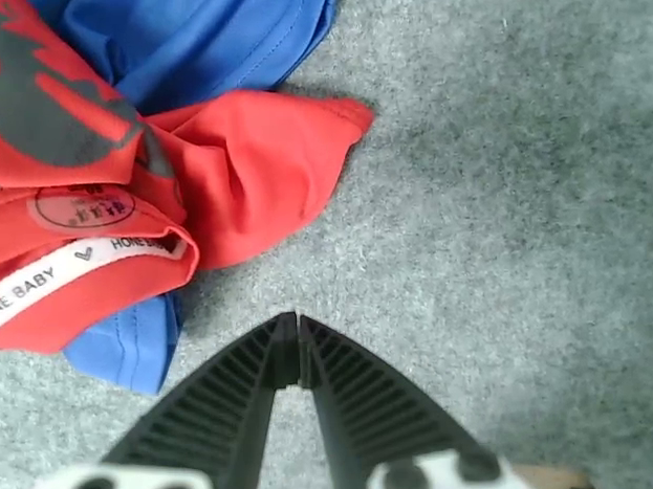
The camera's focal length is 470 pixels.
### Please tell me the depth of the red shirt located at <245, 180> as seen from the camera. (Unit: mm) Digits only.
192

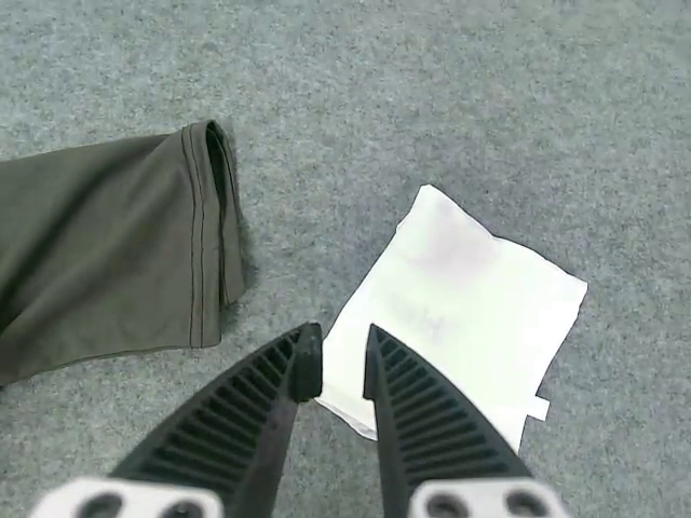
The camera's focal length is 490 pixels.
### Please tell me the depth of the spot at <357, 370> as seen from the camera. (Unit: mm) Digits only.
323

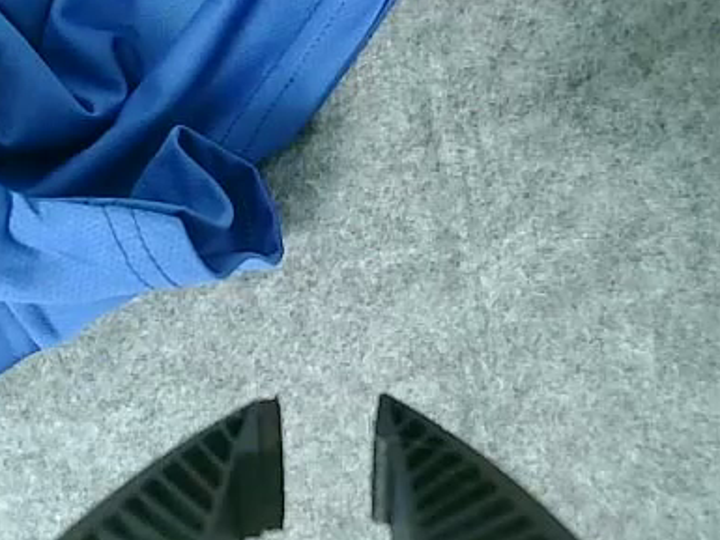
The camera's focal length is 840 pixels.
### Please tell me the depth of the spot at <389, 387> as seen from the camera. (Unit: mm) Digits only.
258

